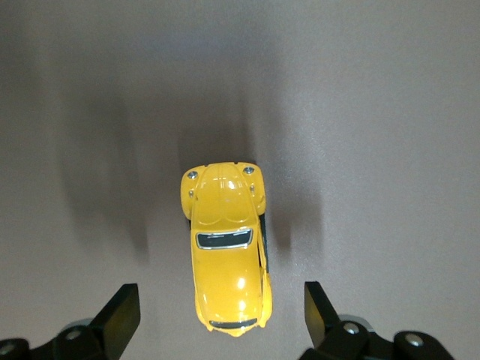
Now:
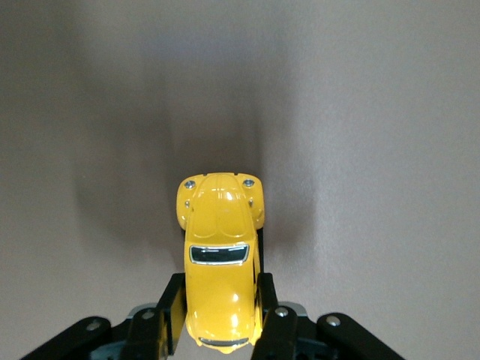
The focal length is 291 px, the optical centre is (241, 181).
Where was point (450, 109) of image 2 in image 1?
[431, 260]
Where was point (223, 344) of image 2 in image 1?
moved
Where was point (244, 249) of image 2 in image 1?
moved
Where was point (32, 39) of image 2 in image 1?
[66, 214]
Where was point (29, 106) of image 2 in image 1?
[64, 267]
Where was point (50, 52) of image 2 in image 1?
[82, 224]
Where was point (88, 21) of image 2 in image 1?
[114, 198]
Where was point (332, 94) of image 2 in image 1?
[330, 252]
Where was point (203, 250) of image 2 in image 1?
moved
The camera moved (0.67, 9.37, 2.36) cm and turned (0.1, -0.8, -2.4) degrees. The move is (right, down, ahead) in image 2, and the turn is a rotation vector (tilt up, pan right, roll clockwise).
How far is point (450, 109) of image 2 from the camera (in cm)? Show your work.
Same point in image 1: (431, 260)
Lens distortion: small
Without the rotation = (431, 260) rotated by (-0.1, 0.8, 2.4) degrees = (433, 269)
Parallax in y = 269 − 109 = 160 px
Pixels from centre = 269 − 181 = 88 px
Depth = (focal length × move down − pixels from centre × move ahead) / parallax = (291 × 9.37 − 88 × 2.36) / 160 = (2726.67 − 207.68) / 160 = 2518.99 / 160 = 15.7 cm
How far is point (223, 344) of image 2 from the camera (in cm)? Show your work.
Same point in image 1: it moved, so can't triangulate
Estimated depth ≈ 14.5 cm
